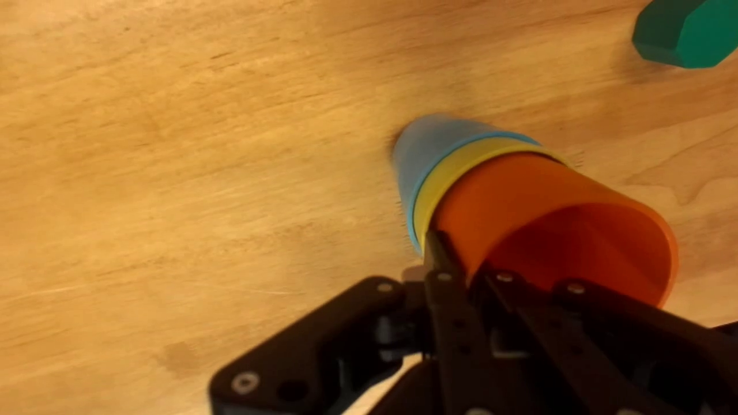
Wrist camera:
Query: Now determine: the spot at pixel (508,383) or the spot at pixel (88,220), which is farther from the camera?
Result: The spot at pixel (88,220).
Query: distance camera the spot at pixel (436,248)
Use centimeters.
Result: Roughly 15.0 cm.
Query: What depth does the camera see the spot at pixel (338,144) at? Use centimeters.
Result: Roughly 26.5 cm.
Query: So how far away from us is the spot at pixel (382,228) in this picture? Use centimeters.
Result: Roughly 29.9 cm.
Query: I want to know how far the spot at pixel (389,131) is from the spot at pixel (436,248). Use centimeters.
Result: Roughly 13.1 cm.
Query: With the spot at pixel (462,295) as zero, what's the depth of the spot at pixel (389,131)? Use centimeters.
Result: Roughly 14.9 cm.
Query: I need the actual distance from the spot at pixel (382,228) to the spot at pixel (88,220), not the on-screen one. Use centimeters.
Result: Roughly 19.0 cm.
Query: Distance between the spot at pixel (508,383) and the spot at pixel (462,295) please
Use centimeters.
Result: Roughly 3.2 cm.
